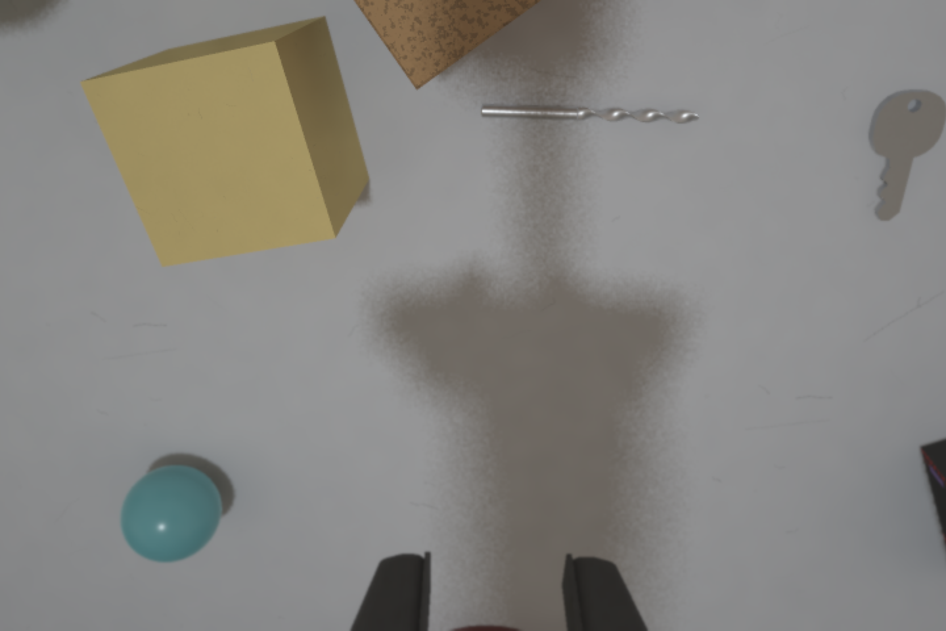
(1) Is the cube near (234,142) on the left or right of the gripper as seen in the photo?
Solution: Left
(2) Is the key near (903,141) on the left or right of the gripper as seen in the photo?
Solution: Right
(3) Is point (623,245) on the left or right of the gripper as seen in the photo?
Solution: Right
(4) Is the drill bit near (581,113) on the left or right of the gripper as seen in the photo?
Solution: Right
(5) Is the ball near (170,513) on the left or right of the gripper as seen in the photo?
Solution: Left
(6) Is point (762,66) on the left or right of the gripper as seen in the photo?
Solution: Right
